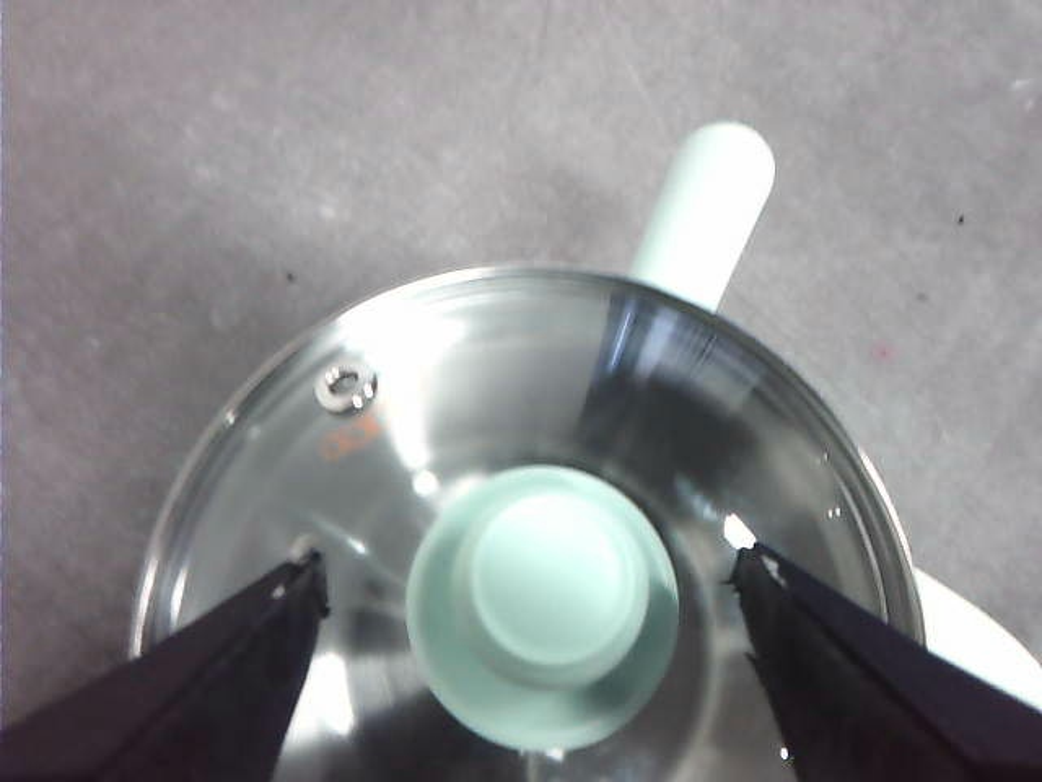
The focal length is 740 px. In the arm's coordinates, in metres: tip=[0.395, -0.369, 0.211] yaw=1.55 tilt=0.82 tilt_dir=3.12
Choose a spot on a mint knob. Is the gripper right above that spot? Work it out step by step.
Mint knob: pixel (551, 579)
Going straight down, the gripper lands at: (539, 569)
Gap right in the image ~ 0.001 m
Gap up in the image ~ -0.004 m
Image right, in the arm's axes = (cos(yaw), sin(yaw)) = (cos(1.55), sin(1.55)) = (0.021, 1.000)
Image up, in the arm's axes = (-sin(yaw), cos(yaw)) = (-1.000, 0.021)
Move = gap right * image right + gap up * image up = 0.001 * (0.021, 1.000) + (-0.004) * (-1.000, 0.021) = (0.004, 0.001) m
Goal = tip + move = (0.395, -0.369) + (0.004, 0.001) = (0.399, -0.368) m
Length of the move = sqrt(0.004**2 + 0.001**2) = 0.004 m
Lined up (within 0.02 m)? 0.004 < 0.02, so yes
